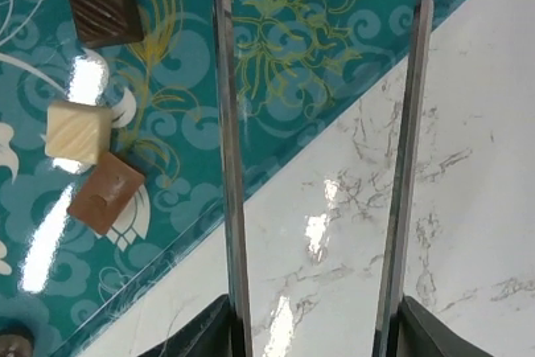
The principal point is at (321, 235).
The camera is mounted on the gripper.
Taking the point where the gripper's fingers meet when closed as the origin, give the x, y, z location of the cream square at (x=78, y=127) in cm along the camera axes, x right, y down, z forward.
(-10.7, -6.9, 8.1)
